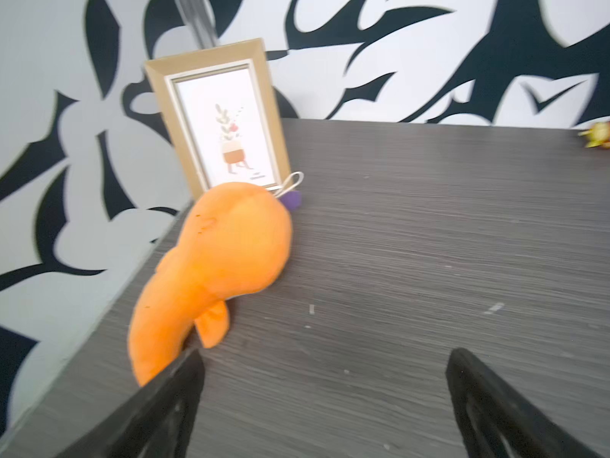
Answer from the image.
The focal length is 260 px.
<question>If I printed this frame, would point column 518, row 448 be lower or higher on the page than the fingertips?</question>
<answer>lower</answer>
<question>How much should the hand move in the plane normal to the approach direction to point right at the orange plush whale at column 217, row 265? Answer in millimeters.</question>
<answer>98 millimeters left, 58 millimeters down</answer>
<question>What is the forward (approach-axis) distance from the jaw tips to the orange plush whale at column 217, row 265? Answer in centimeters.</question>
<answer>13.8 centimeters</answer>
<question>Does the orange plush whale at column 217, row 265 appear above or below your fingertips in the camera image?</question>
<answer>above</answer>
